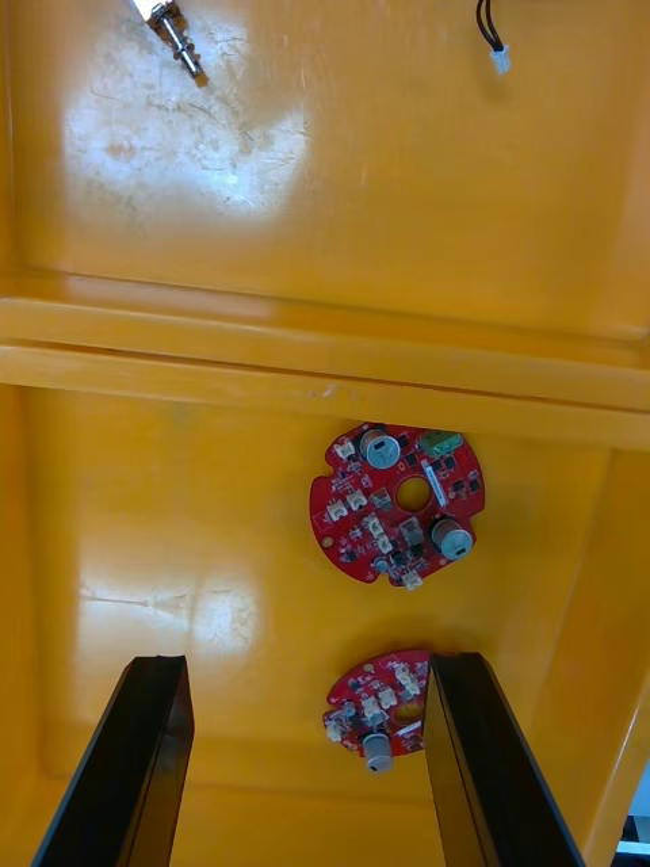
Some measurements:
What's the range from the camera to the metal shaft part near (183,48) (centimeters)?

21.4

